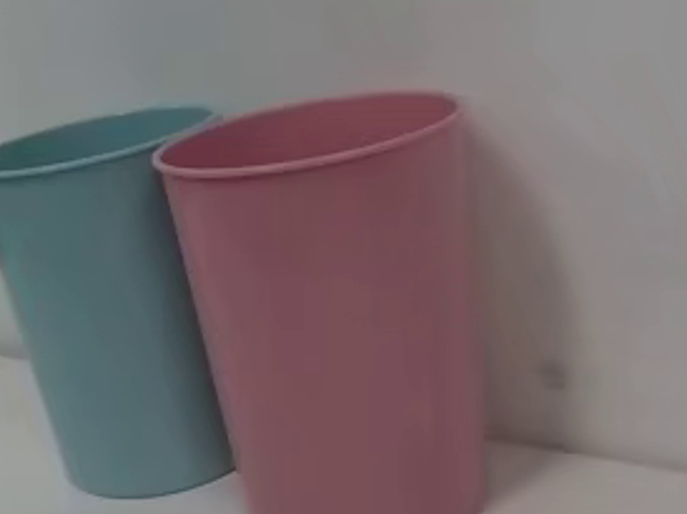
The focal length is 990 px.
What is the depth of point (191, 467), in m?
0.639
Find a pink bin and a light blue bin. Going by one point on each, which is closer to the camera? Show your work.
Pink bin: at (334, 324), depth: about 48.3 cm
Light blue bin: at (99, 309), depth: about 58.7 cm
Compare the depths: 48.3 < 58.7
Closer to the camera: pink bin
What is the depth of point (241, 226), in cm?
47.0
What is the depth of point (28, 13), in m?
0.733
